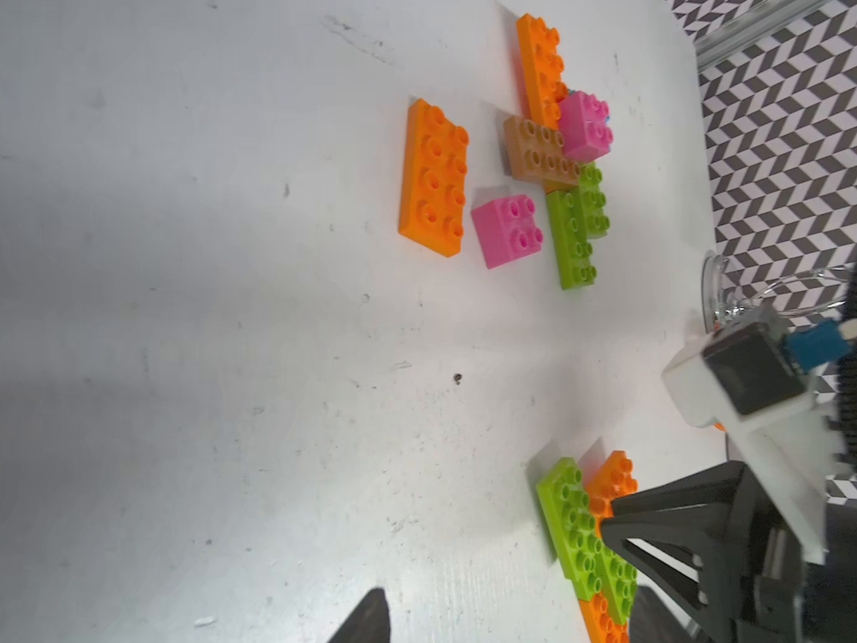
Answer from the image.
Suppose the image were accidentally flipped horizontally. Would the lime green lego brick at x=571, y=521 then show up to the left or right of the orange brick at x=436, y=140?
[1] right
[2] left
2
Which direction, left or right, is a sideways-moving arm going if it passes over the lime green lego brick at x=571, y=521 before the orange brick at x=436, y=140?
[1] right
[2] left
2
